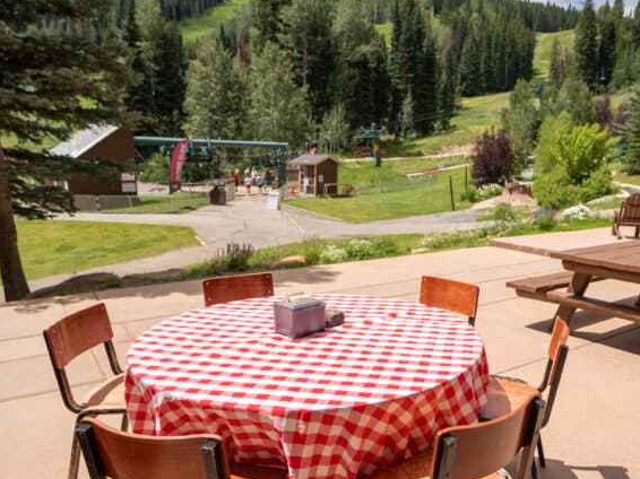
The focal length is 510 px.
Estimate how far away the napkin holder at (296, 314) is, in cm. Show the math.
Endpoints: (273, 317), (326, 317)
Actual size: about 25.3 cm
Apparent size = 326 - 273 = 53 px
Depth = focal length * actual size / apparent size = 510 * 25.3 / 53 = 243.5 cm
